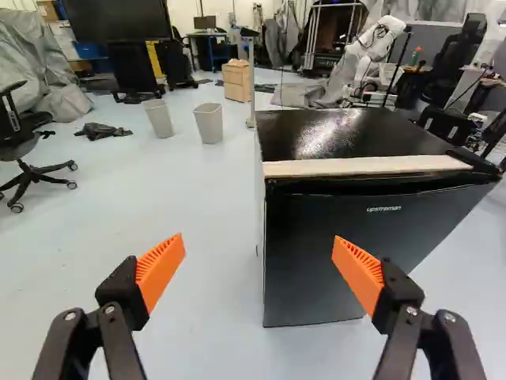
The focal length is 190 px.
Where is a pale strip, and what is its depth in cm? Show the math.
Location: (403, 164)
Edges: (263, 170), (463, 162)
Apparent span = sqrt((463 - 263)^2 + (170 - 162)^2) = 200 px
True span: about 42.1 cm
Depth = focal length * true span / apparent span = 190 * 42.1 / 200 = 40.0 cm
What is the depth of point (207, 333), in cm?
79.7
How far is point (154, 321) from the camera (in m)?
0.832
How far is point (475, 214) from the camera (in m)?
1.360
